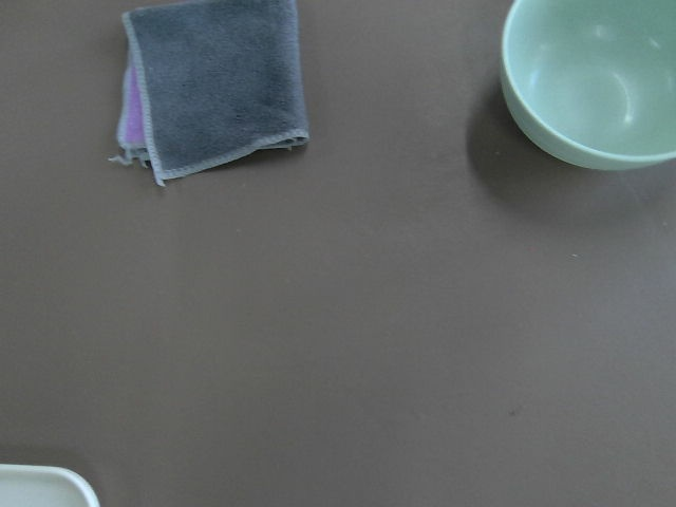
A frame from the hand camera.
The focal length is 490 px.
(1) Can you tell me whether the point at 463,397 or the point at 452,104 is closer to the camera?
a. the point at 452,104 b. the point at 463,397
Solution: b
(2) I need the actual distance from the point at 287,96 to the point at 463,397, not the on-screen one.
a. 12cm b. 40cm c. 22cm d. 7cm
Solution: c
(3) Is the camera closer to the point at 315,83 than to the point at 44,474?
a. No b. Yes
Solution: a
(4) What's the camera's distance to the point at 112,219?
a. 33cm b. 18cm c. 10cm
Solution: a
